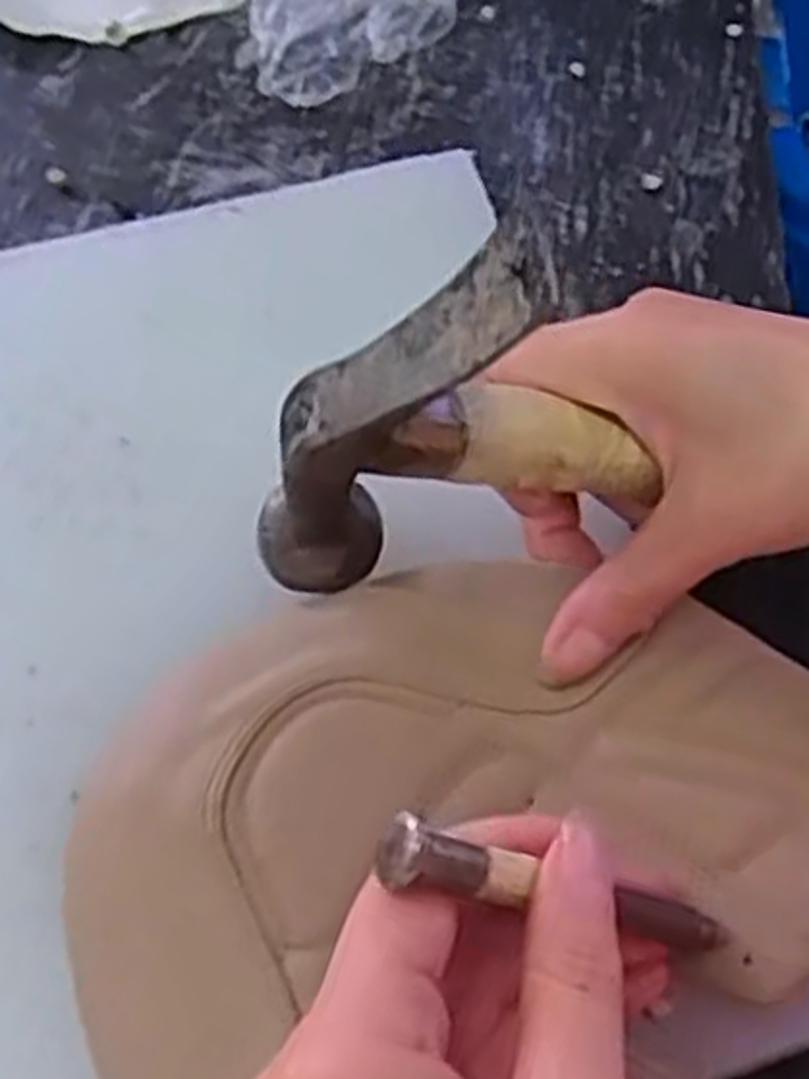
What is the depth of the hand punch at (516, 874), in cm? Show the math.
Endpoints: (380, 841), (710, 950)
True size ≈ 6.9 cm
Size in pixels = √((710 - 380)² + (950 - 841)²) = 348 px
Focal length ≈ 1220 px
Distance = focal length · true size / size in pixels = 1220 · 6.9 / 348 = 24.2 cm
